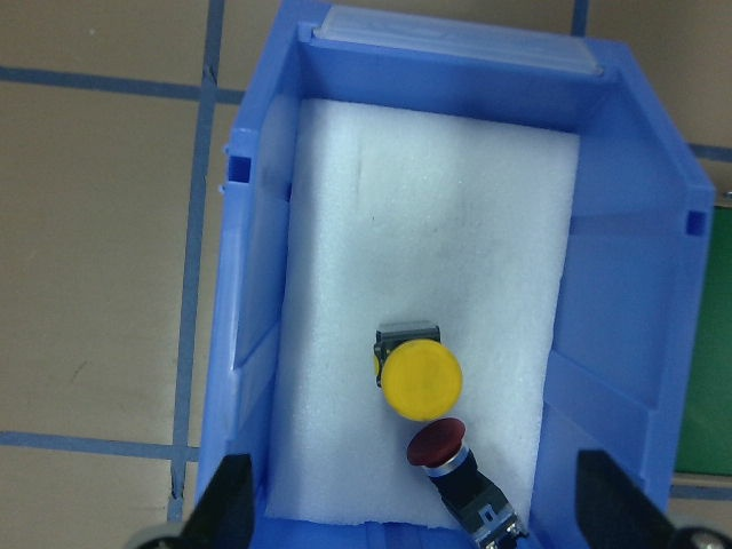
| gap fingertips the yellow button at (420, 376) (centimetres) | 9.1 |
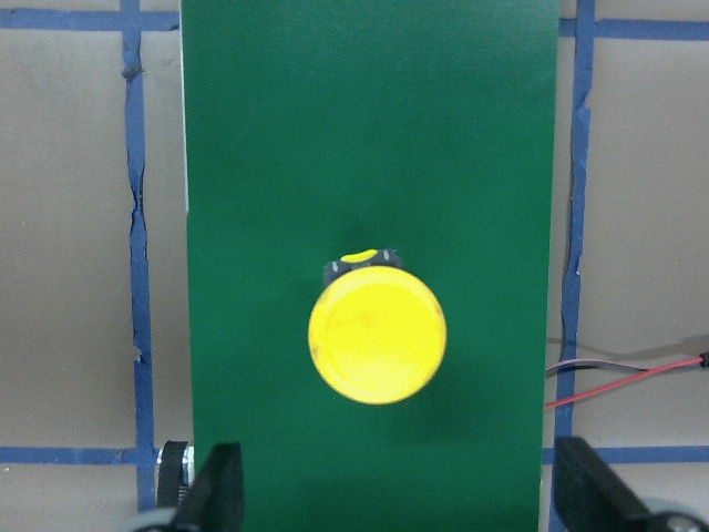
| gap fingertips the yellow button (centimetres) | 4.1 |
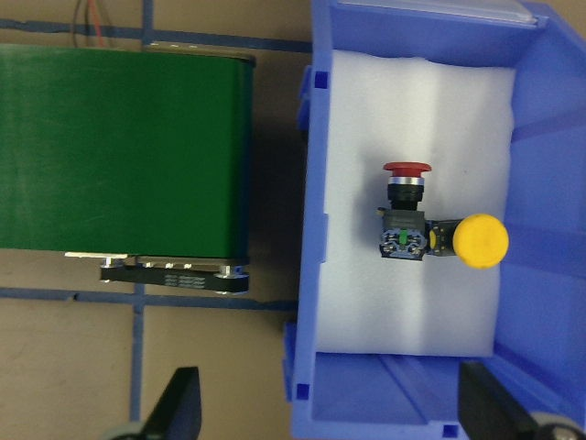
| gap fingertips the yellow button at (481, 237) (centimetres) | 18.2 |
